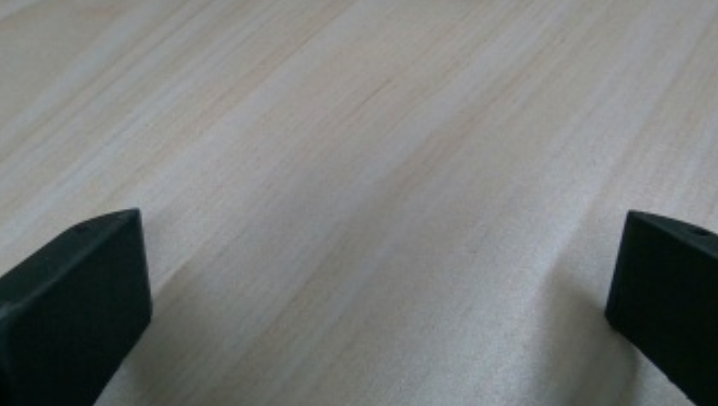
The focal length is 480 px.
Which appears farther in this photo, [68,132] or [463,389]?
[68,132]

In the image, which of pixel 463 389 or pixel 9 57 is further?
pixel 9 57

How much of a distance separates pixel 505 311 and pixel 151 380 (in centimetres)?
7.4

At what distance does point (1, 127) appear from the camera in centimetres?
11.7

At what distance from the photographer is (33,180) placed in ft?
0.364

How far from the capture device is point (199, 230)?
0.107 meters

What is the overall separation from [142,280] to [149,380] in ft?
0.076

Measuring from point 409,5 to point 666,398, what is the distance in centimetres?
11.6

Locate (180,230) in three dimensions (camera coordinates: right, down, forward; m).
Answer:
(-0.041, 0.006, 0.107)

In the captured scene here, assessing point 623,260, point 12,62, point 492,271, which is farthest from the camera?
point 12,62

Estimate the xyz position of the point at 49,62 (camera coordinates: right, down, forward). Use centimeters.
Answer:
(-8.6, -3.9, 12.6)

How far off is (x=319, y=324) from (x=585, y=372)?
0.179ft

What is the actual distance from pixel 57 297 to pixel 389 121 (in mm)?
84

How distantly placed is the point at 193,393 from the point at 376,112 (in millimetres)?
78

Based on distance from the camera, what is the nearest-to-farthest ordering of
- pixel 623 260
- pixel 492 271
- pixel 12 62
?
pixel 623 260 → pixel 492 271 → pixel 12 62

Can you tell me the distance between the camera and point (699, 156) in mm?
121

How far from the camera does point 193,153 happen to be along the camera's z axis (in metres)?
0.116

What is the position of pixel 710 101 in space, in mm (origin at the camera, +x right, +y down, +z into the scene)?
(93, -27, 128)

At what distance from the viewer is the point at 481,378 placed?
96 millimetres

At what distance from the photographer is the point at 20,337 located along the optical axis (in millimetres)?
55

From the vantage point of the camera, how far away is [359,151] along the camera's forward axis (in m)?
0.118

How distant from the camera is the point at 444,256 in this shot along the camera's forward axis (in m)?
0.107

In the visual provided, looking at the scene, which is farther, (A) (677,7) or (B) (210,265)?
(A) (677,7)
